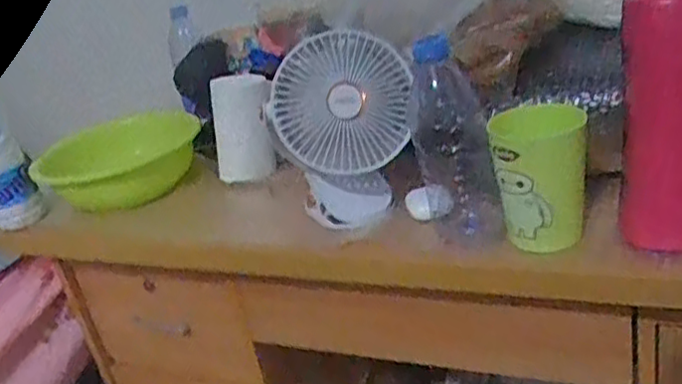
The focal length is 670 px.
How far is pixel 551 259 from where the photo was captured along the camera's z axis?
1.959 feet

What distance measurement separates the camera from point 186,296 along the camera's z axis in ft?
2.951

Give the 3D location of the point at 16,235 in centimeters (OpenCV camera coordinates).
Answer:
(-44.1, 5.9, 90.5)

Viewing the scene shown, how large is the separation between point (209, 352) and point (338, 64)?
489mm

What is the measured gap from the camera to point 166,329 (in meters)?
0.964

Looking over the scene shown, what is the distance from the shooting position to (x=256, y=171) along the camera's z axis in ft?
2.847

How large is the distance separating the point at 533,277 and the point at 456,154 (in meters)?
0.132

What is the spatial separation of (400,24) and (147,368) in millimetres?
646

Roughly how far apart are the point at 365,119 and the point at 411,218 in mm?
118

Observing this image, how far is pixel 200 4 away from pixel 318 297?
759mm

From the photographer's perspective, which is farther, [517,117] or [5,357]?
[5,357]

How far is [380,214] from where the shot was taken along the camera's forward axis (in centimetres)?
72.7

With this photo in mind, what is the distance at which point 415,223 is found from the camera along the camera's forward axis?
2.298 feet

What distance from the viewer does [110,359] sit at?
1055 millimetres

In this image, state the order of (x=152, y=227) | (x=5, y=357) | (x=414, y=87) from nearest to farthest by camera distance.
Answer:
(x=414, y=87) < (x=152, y=227) < (x=5, y=357)

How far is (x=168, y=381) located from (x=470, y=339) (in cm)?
53.0

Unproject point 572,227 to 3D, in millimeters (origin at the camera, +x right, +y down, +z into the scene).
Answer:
(211, 32, 608)

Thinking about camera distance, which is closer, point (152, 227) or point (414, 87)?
point (414, 87)

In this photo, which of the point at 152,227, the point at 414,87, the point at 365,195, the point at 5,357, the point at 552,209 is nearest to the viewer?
the point at 552,209

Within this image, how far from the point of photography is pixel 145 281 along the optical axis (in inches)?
36.52

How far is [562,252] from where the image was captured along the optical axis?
597 mm

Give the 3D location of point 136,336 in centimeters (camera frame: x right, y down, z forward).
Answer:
(-30.9, 21.9, 100.8)

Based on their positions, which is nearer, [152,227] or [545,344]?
[545,344]
